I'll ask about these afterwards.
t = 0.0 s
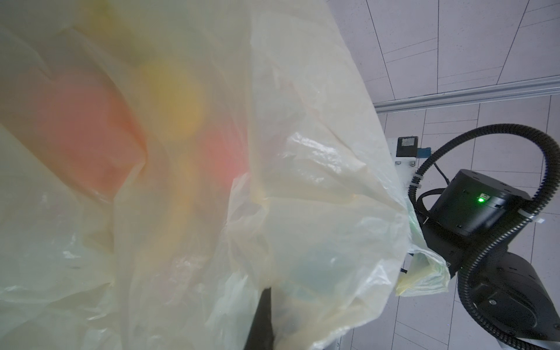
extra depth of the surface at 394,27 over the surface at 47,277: 343mm
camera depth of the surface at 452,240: 238mm
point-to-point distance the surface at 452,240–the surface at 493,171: 622mm
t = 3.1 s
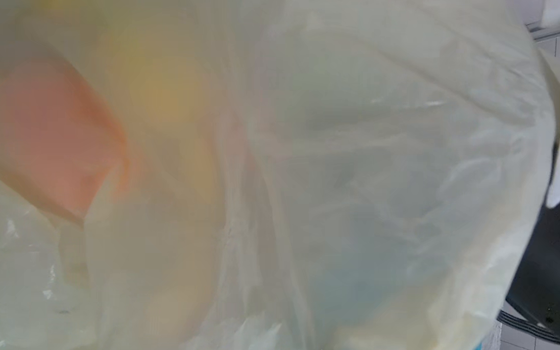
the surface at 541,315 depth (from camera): 134mm
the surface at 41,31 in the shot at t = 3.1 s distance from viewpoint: 223mm
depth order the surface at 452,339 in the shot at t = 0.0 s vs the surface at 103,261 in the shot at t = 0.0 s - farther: The surface at 452,339 in the shot at t = 0.0 s
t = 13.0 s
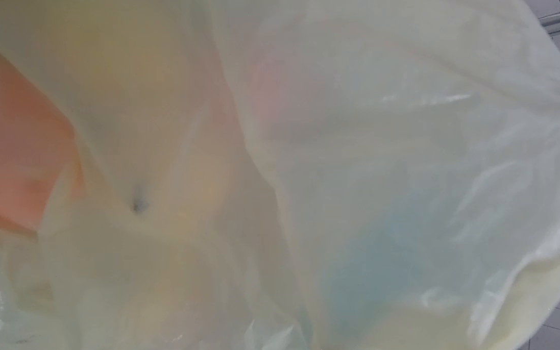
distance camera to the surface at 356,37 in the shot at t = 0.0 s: 526mm
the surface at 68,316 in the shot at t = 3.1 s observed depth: 227mm
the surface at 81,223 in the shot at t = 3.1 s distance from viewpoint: 229mm
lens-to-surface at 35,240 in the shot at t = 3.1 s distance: 218mm
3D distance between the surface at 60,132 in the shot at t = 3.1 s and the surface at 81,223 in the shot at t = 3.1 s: 52mm
